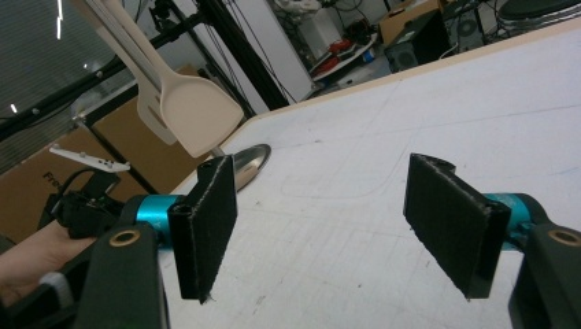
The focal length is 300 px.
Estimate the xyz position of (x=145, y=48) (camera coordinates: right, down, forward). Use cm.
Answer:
(-18.2, -14.6, 37.2)

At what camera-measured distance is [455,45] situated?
60.13 inches

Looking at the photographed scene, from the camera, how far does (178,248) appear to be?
71 mm

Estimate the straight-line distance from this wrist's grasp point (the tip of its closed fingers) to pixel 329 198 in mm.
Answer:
179

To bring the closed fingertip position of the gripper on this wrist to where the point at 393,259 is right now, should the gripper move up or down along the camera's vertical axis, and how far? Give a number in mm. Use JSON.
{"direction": "down", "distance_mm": 54}

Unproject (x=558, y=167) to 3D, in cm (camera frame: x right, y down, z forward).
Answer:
(16.3, 0.2, 17.9)

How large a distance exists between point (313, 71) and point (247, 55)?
1593 millimetres

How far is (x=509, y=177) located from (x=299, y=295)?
0.16 m

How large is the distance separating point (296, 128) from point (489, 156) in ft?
1.04

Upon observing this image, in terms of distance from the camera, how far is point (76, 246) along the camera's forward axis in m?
0.35

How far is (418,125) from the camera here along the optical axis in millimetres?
300

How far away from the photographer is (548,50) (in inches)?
10.88

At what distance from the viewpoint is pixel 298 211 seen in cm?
29.9

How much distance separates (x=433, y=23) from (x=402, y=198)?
1709mm

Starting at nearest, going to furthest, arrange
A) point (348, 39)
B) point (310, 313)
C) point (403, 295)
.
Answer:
point (403, 295) → point (310, 313) → point (348, 39)

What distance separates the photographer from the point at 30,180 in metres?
1.54

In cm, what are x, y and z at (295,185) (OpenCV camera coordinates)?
(0.6, 2.5, 34.5)

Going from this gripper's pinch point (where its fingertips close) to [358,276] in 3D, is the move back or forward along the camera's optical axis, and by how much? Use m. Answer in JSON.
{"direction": "forward", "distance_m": 0.087}

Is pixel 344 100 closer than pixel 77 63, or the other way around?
pixel 344 100

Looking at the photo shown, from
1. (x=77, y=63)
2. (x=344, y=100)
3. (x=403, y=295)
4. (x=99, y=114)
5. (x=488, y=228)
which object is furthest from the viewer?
(x=77, y=63)

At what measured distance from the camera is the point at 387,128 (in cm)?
33.0

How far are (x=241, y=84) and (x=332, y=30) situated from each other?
5.924 ft

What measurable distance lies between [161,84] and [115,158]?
5.577 feet

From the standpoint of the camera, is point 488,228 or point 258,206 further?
point 258,206

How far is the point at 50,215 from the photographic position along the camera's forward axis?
0.36 m

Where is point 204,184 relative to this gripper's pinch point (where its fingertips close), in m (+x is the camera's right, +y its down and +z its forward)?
(-0.033, -0.003, -0.029)

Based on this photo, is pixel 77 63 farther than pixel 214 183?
Yes
